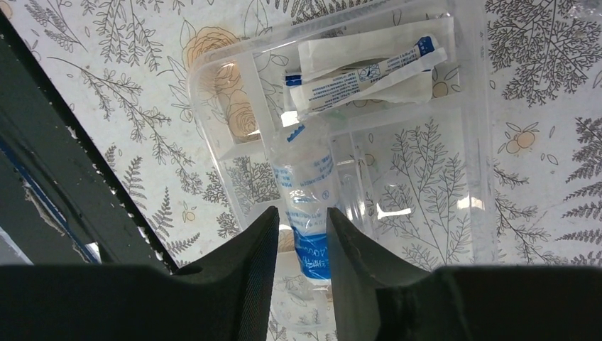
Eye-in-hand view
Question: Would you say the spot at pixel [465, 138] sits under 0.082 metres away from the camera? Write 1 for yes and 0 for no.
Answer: 0

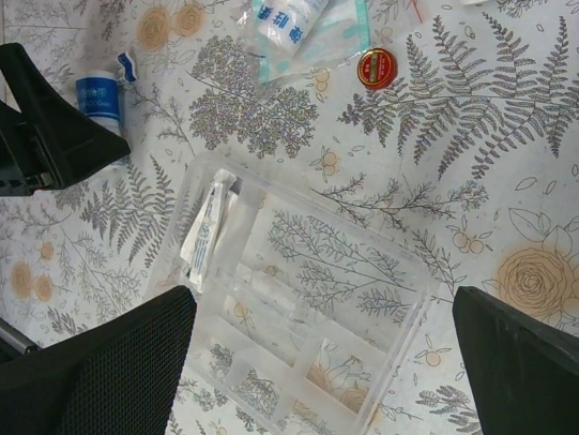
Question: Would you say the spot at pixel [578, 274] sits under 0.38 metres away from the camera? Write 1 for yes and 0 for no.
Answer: 1

